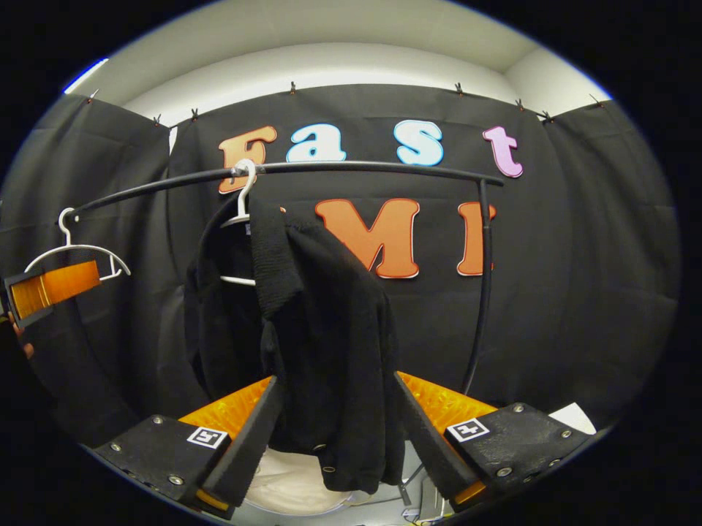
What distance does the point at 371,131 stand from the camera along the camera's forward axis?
845 mm

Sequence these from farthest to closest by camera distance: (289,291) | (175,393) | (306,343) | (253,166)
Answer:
1. (175,393)
2. (253,166)
3. (306,343)
4. (289,291)

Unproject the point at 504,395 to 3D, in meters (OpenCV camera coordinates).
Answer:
(0.876, 0.806, 0.863)

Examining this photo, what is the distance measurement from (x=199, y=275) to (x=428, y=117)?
1125mm

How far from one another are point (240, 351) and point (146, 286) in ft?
2.944

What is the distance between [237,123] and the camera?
838 millimetres

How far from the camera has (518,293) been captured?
2.766ft

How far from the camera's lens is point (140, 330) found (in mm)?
716

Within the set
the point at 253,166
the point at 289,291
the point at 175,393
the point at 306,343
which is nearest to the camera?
the point at 289,291

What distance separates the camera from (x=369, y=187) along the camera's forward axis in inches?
33.50

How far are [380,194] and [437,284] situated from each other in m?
0.447

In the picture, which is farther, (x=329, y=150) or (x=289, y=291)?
(x=329, y=150)

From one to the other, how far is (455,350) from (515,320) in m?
0.332

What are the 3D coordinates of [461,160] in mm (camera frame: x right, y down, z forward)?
(485, -501, 836)

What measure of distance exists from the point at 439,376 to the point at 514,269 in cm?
62.9

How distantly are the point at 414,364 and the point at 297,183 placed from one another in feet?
3.209

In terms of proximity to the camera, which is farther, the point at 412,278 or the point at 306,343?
the point at 412,278

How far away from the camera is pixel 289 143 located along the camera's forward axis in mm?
855

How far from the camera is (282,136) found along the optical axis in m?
0.852

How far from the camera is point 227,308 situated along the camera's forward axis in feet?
1.044

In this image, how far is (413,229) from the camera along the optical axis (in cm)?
85.1

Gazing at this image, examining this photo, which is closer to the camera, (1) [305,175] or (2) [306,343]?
(2) [306,343]

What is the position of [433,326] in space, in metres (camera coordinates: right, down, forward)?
(0.336, 0.284, 0.865)
